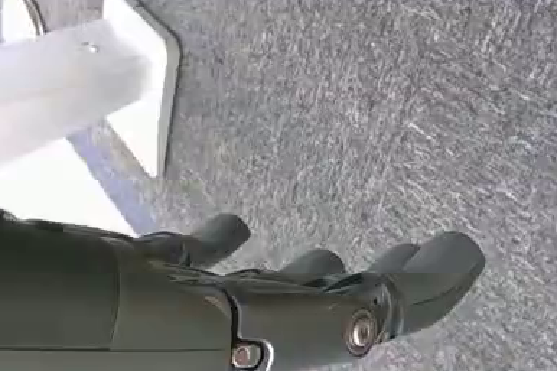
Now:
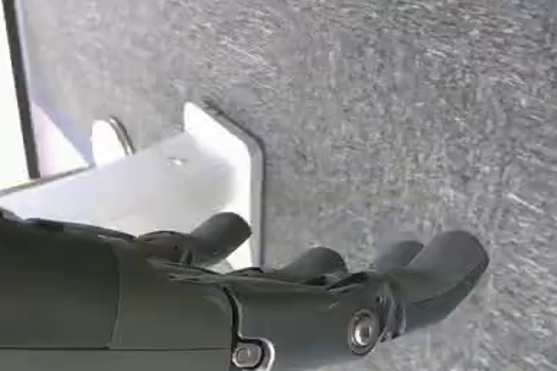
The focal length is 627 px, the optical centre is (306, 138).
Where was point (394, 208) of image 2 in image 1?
[302, 122]
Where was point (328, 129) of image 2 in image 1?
[248, 36]
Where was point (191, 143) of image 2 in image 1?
[107, 31]
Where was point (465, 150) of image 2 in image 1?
[376, 76]
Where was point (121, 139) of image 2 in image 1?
[33, 16]
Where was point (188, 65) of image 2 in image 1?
out of view
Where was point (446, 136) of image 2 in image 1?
[360, 59]
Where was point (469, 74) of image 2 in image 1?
[391, 2]
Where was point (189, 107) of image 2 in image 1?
out of view
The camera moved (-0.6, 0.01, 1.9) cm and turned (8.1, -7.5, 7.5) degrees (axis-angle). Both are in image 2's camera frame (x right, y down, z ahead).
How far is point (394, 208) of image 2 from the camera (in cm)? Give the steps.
Match in image 1: (302, 122)
Lens distortion: small
Without the rotation = (302, 122) rotated by (-8.1, 7.5, -7.5) degrees = (388, 206)
Shift in x = 388 - 394 = -6 px, too small to triangulate
Depth by eye ≈ 90.6 cm
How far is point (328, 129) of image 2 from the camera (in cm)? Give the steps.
Match in image 1: (248, 36)
Lens distortion: small
Without the rotation = (248, 36) rotated by (-8.1, 7.5, -7.5) degrees = (324, 129)
Shift in x = 324 - 328 = -4 px, too small to triangulate
Depth by eye ≈ 98.8 cm
